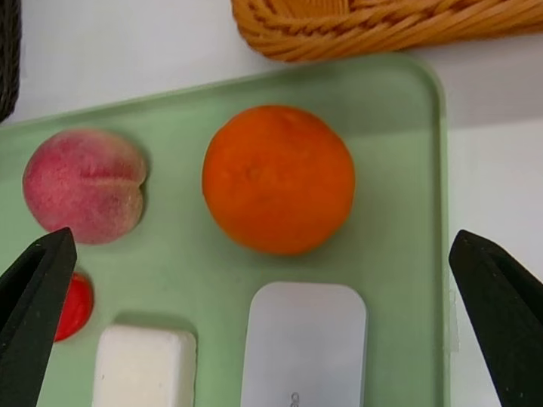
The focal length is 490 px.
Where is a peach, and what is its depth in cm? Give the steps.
Position in the image: (84, 173)
Edges: (22, 179), (140, 191)
Size in the image = sqrt((140 - 22)^2 + (191 - 179)^2) = 119 px
Actual size: about 6.8 cm
Depth = focal length * actual size / size in the image = 490 * 6.8 / 119 = 28.0 cm
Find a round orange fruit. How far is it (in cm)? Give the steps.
Position in the image: (279, 171)
Edges: (204, 163), (353, 196)
Size in the image = sqrt((353 - 204)^2 + (196 - 163)^2) = 153 px
Actual size: about 7.3 cm
Depth = focal length * actual size / size in the image = 490 * 7.3 / 153 = 23.4 cm
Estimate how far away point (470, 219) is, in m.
0.252
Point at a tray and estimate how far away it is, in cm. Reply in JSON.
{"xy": [175, 279], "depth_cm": 31.9}
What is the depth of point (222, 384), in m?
0.295
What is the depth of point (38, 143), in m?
0.391
